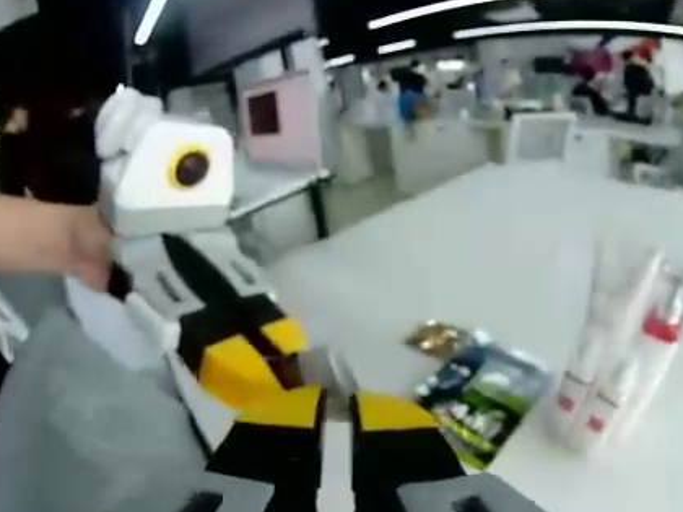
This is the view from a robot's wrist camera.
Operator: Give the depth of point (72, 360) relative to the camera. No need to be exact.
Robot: 23 cm
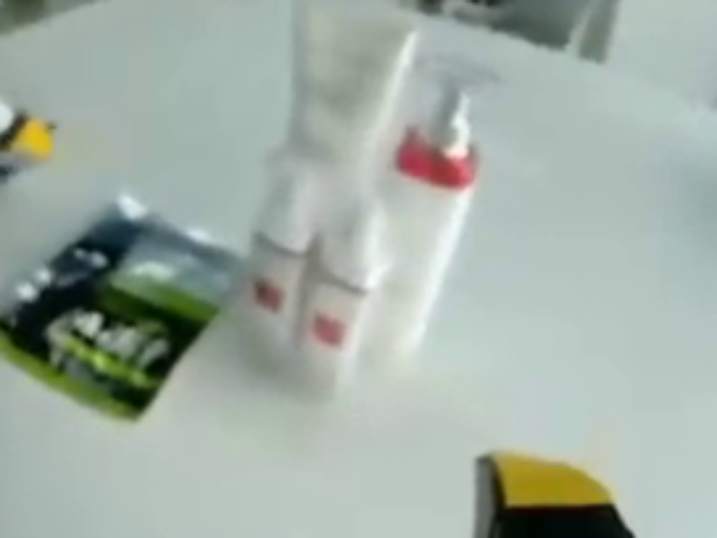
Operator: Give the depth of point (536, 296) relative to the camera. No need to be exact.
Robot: 39 cm
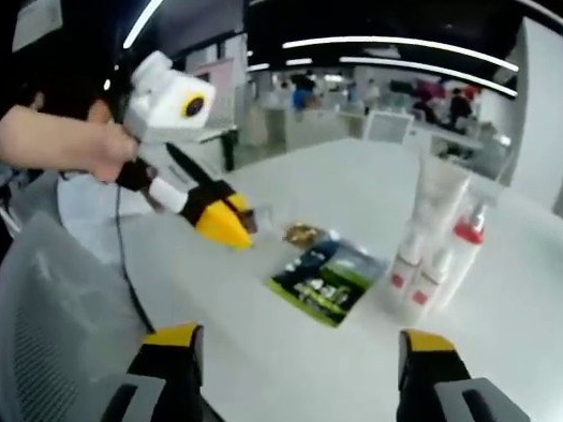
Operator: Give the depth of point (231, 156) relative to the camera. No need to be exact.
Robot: 92 cm
